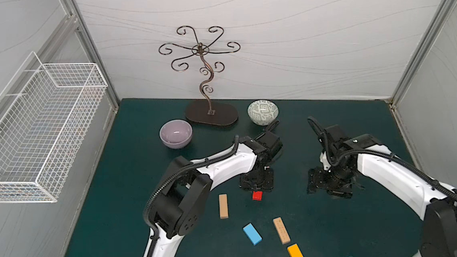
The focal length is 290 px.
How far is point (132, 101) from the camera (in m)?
1.252
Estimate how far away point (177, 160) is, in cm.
58.4
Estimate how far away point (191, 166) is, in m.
0.572
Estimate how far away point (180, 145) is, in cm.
103.1
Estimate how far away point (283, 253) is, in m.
0.849
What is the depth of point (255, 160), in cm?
70.7
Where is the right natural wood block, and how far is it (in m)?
(284, 238), 0.864 m
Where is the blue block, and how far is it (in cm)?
(253, 235), 87.2 cm
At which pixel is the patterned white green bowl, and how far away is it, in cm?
(262, 112), 118.9 cm
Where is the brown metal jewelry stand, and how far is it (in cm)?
(222, 114), 117.9 cm
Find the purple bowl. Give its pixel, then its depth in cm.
(176, 133), 109.1 cm
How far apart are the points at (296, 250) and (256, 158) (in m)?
0.335
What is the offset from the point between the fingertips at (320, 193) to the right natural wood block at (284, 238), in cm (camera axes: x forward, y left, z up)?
-1.5, 10.8, -12.9
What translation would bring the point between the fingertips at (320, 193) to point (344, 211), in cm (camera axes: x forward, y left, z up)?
3.4, -8.4, -6.3
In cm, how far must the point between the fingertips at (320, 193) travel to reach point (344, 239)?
15.6
